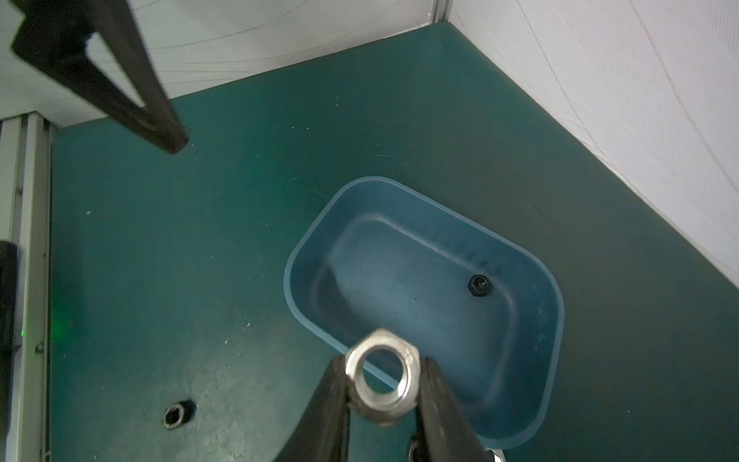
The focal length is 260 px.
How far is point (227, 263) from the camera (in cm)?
31.0
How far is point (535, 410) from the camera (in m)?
0.216
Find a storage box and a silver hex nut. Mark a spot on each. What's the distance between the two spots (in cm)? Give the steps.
Storage box: at (399, 200), depth ≈ 31.1 cm
Silver hex nut: at (382, 376), depth ≈ 20.0 cm
Gap across the image ≈ 13.9 cm
Depth gap = 31.1 − 20.0 = 11.1 cm
Straight-line distance = √(gap across the image² + depth gap²) = √(13.9² + 11.1²) = 17.8 cm
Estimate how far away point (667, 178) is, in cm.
36.5
